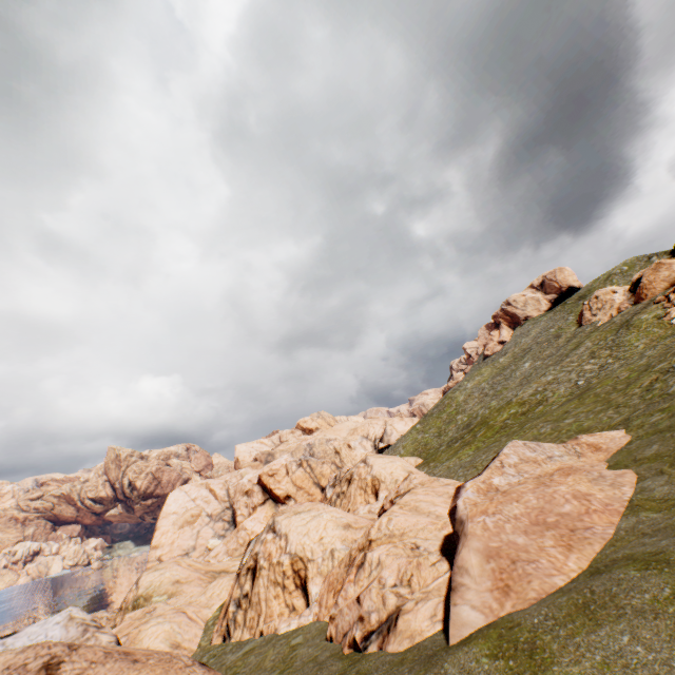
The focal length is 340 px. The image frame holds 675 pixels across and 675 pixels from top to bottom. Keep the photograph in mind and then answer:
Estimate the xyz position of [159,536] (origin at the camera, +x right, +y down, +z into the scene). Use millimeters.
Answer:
(-39097, 43738, 74250)

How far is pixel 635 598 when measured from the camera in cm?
532

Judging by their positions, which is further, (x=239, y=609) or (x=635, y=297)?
(x=635, y=297)

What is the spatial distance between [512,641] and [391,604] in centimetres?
631

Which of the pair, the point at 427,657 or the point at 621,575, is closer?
the point at 621,575

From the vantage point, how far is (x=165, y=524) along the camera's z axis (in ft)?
251

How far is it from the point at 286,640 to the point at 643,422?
845 inches

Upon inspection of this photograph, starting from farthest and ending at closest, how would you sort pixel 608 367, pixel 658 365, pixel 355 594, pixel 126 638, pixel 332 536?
1. pixel 608 367
2. pixel 658 365
3. pixel 126 638
4. pixel 332 536
5. pixel 355 594

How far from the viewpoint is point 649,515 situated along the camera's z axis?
8.95m

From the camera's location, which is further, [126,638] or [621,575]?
[126,638]

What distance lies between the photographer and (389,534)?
16.2 meters

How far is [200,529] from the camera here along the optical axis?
7669 centimetres

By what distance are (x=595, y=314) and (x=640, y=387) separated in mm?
54740

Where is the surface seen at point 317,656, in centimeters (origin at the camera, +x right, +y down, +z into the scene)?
(-72, 1185, 1254)

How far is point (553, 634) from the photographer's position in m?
5.44

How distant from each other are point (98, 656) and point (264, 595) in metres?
10.1

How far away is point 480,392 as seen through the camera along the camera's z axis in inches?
3088

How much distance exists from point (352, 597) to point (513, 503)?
23.7ft

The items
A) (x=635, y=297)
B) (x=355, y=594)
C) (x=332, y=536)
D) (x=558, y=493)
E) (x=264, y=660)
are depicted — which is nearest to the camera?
(x=558, y=493)

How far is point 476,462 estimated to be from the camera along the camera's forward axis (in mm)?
31234

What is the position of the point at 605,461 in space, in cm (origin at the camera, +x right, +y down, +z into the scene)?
(1251, 578, 1573)

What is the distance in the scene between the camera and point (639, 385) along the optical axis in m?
25.9

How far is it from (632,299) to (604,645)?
78707 mm
